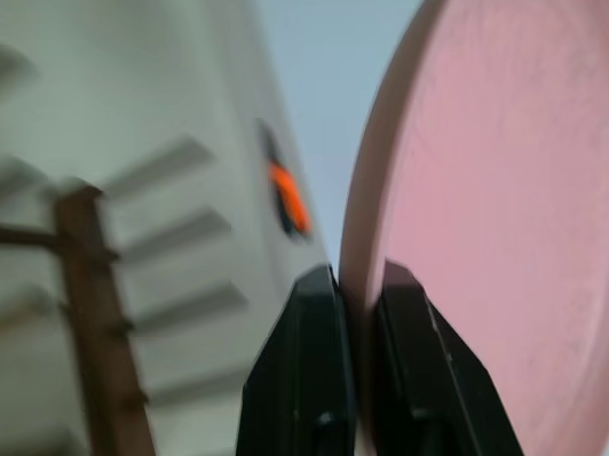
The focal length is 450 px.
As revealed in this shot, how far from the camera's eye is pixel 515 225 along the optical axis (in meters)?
0.153

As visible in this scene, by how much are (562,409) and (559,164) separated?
98 millimetres

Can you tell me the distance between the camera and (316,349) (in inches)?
2.62

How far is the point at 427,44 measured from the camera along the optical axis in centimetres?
8.0

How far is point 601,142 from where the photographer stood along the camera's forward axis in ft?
0.613

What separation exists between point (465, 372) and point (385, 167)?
1.36 inches

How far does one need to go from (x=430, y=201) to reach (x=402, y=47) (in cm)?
4.3

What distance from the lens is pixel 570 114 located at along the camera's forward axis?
0.168 metres

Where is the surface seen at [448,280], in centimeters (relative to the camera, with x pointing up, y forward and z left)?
(-1.5, 12.8, -4.1)

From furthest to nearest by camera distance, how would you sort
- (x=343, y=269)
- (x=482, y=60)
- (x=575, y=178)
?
(x=575, y=178), (x=482, y=60), (x=343, y=269)

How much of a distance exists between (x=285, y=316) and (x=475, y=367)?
0.100ft

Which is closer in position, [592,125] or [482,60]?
[482,60]

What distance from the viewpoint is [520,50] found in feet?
0.454

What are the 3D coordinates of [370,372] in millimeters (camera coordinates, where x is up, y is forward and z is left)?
(-24, 75, -11)

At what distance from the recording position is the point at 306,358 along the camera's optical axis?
0.066 meters

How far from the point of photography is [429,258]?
121 mm

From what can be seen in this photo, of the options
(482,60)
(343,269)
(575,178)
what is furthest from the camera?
(575,178)

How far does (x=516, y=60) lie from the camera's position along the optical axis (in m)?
0.138

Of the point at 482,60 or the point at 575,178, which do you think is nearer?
the point at 482,60

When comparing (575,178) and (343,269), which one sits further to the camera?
(575,178)

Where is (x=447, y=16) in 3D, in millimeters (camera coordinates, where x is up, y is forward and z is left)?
(39, 84, -26)
